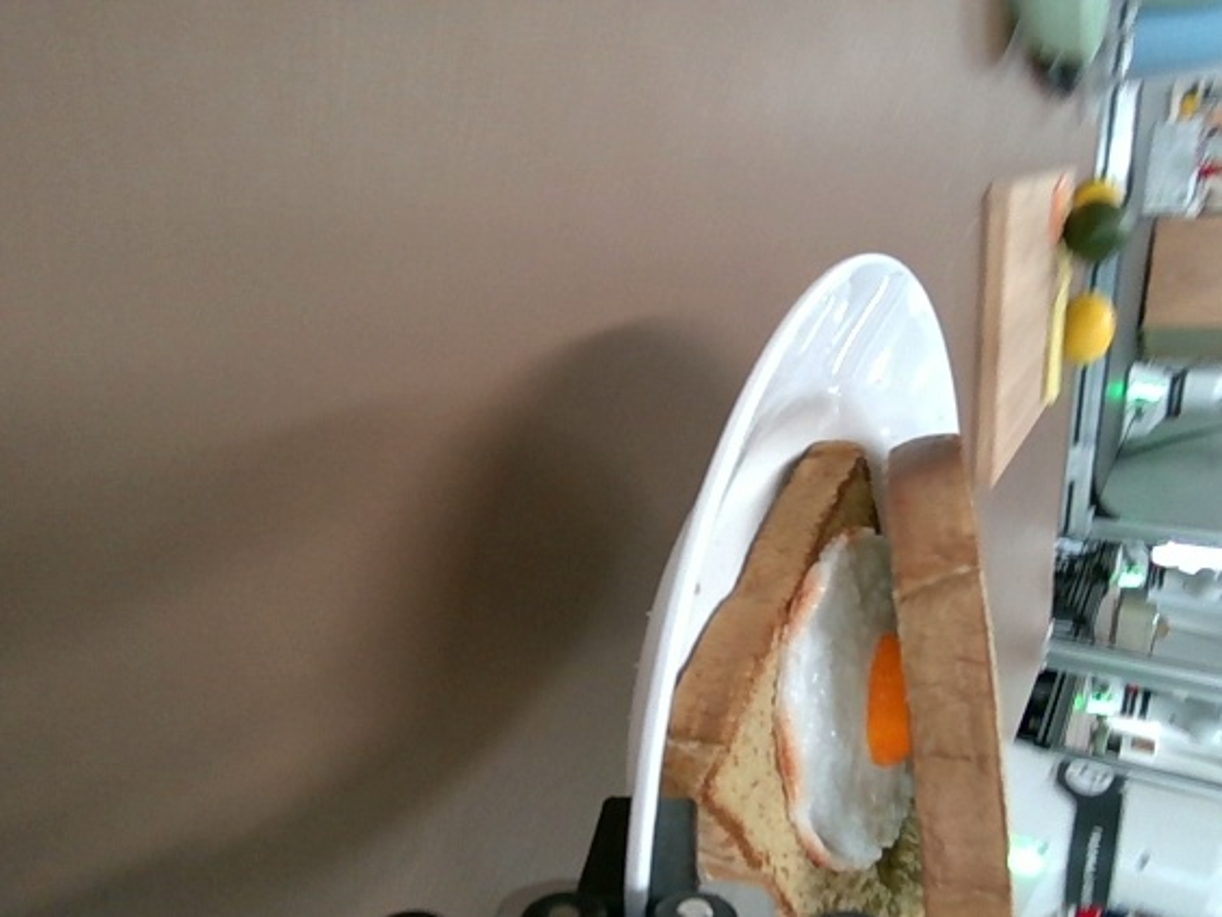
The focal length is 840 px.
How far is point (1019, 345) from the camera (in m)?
0.75
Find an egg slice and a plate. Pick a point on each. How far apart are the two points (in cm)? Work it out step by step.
Egg slice: pixel (850, 803), depth ≈ 20.7 cm
Plate: pixel (854, 363), depth ≈ 22.4 cm
Difference in the image plane ≈ 11.2 cm
Depth difference = 22.4 - 20.7 = 1.7 cm
Total distance = √(difference in the image plane² + depth difference²) = √(11.2² + 1.7²) = 11.3 cm
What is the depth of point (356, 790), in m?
0.18
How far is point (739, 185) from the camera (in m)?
0.30
